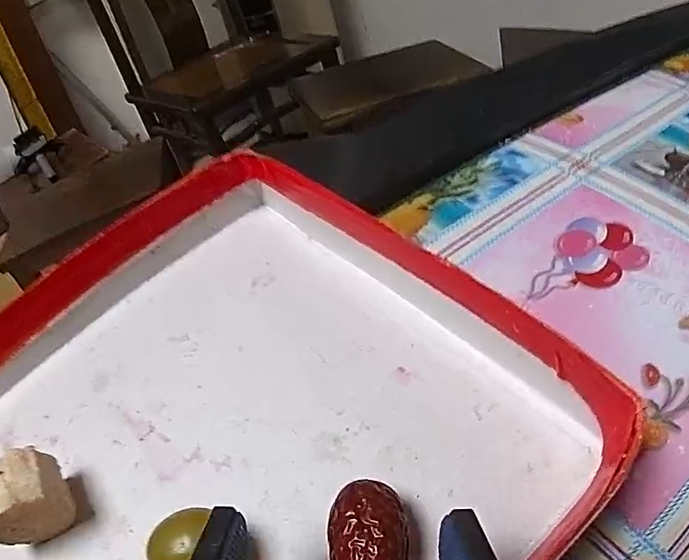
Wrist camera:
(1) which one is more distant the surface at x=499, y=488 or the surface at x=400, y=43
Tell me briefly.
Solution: The surface at x=400, y=43, by depth.
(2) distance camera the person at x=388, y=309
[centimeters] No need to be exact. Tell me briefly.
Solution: I can't tell, because I don't see any person.
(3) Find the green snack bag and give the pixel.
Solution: I can't answer that: there isn't a green snack bag in the photo.
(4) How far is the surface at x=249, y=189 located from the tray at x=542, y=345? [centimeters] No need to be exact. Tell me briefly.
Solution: Approximately 16 centimetres.
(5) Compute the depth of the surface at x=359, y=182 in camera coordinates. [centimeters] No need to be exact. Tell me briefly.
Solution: The camera is 29 centimetres from the surface at x=359, y=182.
